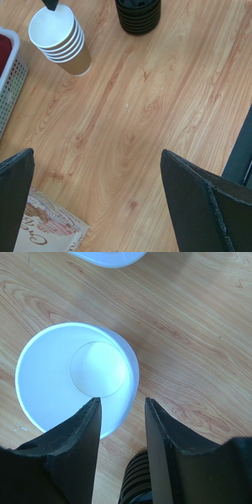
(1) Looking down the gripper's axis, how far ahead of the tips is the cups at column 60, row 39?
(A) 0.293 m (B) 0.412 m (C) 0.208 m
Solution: A
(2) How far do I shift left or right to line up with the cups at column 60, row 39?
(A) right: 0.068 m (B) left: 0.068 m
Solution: B
